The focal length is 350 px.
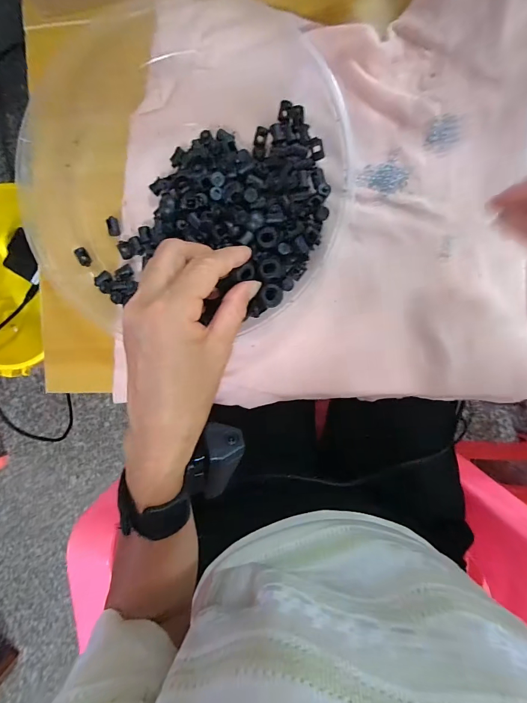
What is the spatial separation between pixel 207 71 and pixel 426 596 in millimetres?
415

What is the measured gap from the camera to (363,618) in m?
0.236

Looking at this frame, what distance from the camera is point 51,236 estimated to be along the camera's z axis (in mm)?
261

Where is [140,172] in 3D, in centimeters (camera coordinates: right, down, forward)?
(-9.7, -14.3, 27.2)

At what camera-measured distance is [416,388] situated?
274mm

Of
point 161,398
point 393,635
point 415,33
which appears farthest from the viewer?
point 415,33

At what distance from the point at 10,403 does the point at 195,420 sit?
0.858 m

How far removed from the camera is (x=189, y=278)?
197 millimetres

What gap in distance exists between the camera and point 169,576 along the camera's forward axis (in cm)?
26.7

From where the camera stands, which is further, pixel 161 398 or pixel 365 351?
pixel 365 351

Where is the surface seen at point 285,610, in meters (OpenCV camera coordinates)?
(0.014, 0.162, 0.219)

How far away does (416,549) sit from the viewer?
29.7cm

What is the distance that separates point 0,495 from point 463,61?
1157 millimetres

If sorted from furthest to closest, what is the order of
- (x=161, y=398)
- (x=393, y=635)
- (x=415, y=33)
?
(x=415, y=33), (x=393, y=635), (x=161, y=398)

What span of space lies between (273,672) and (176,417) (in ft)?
0.458

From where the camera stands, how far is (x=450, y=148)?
0.847 feet

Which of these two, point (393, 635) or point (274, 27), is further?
point (274, 27)

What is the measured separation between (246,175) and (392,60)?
134 millimetres

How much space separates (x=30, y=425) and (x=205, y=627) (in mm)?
823

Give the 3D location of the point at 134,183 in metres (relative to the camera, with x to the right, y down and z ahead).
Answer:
(-0.104, -0.135, 0.275)

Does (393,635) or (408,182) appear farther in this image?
(408,182)

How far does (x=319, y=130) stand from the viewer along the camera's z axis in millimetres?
253

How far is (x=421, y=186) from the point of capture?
262 millimetres
